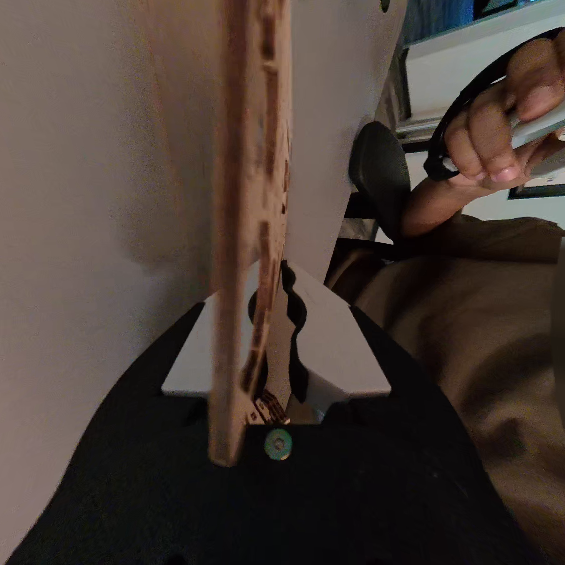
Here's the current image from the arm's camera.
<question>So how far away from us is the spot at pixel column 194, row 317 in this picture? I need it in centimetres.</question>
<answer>about 8.9 cm</answer>
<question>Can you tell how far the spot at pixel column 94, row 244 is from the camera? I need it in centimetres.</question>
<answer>about 9.4 cm</answer>
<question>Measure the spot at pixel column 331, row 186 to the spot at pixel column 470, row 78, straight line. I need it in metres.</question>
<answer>about 2.913 m</answer>
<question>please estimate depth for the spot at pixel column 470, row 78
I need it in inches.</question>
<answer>about 80.3 in</answer>
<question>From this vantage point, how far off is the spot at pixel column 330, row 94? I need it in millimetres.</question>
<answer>about 202 mm</answer>
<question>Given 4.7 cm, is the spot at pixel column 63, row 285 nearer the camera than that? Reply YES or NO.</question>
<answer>NO</answer>
